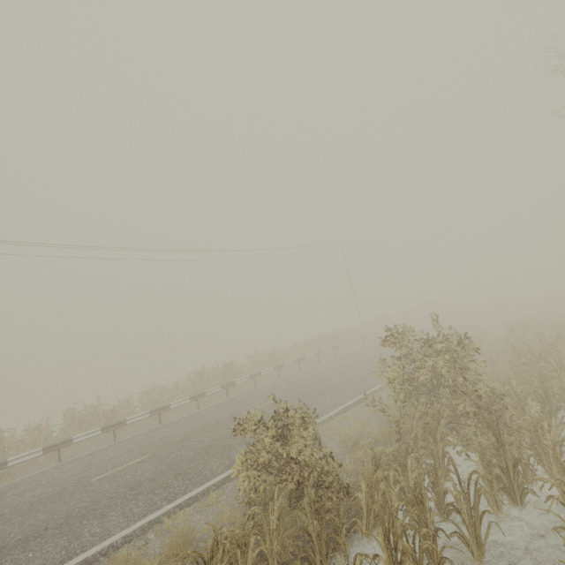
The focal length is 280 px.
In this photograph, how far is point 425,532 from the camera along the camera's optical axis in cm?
432

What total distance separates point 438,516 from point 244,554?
14.4 feet

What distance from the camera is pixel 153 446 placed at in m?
11.1

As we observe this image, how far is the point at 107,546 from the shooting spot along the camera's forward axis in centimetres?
630

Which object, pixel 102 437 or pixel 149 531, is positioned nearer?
pixel 149 531

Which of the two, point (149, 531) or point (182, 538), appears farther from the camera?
point (149, 531)

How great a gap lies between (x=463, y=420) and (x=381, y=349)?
1436 centimetres

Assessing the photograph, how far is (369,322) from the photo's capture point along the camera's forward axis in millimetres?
33500

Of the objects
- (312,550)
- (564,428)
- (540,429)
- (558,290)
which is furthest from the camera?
(558,290)

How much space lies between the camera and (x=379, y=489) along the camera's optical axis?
18.4 ft

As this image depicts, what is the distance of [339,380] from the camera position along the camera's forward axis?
15.6 meters

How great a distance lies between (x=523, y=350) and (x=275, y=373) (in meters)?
15.0

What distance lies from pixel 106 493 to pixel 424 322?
113 ft

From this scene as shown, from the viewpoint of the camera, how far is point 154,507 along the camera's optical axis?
7.34 metres

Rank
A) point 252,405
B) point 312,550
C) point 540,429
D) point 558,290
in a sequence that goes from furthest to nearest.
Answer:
point 558,290 > point 252,405 > point 540,429 > point 312,550

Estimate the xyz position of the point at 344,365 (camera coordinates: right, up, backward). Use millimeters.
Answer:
(4107, -5505, -18641)

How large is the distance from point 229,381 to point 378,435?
38.4ft

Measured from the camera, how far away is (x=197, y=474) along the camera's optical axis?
8.52m

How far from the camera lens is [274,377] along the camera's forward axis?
2036 centimetres

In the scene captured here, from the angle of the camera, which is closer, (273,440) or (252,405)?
(273,440)
